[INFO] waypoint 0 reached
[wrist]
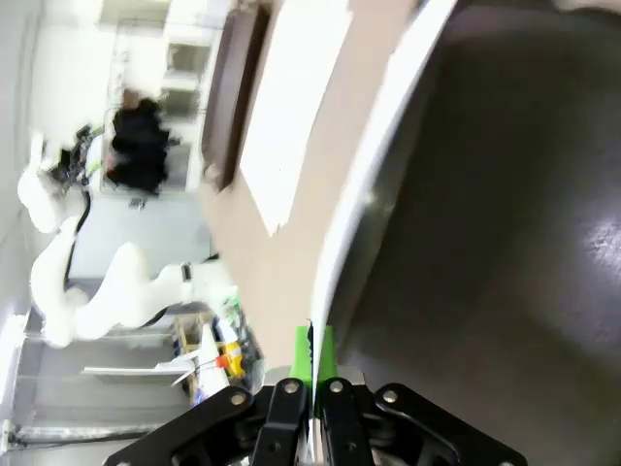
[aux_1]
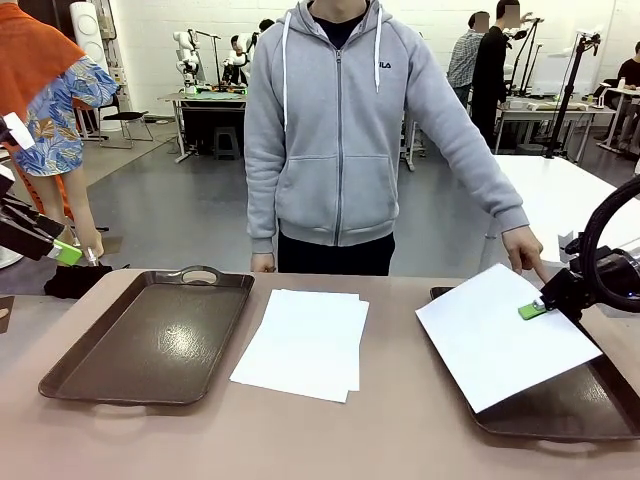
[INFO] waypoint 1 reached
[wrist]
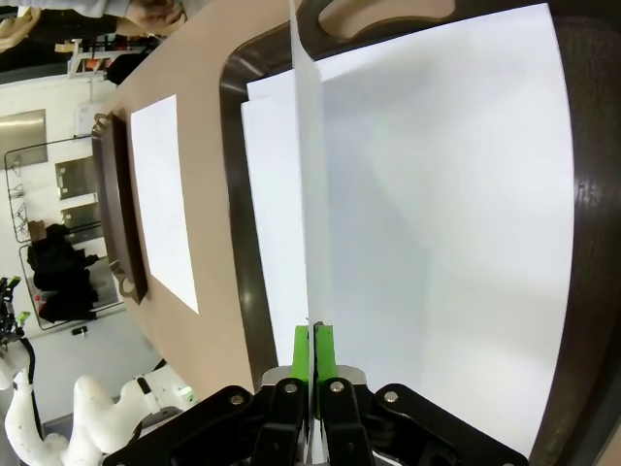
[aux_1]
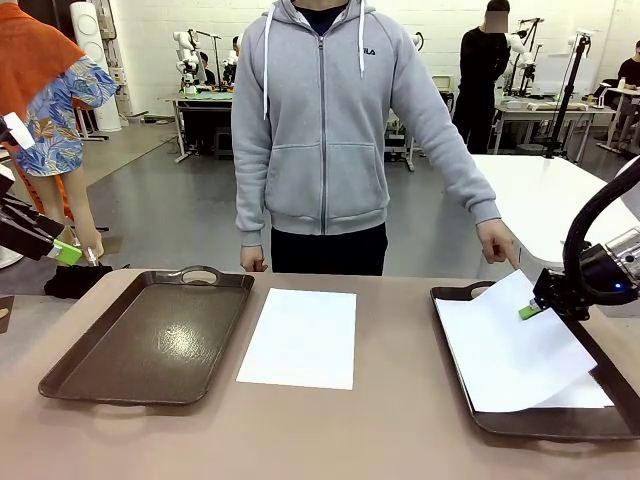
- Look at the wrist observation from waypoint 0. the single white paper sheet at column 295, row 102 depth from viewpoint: 44.6 cm
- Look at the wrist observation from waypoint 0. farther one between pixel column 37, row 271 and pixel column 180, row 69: Pixel column 180, row 69
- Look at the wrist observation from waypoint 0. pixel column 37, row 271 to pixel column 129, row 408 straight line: 326.1 cm
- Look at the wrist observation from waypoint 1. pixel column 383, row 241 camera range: 20.3 cm
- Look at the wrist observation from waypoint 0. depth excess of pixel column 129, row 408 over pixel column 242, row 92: 269.9 cm
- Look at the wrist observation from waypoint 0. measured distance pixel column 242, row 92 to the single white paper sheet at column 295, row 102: 20.3 cm
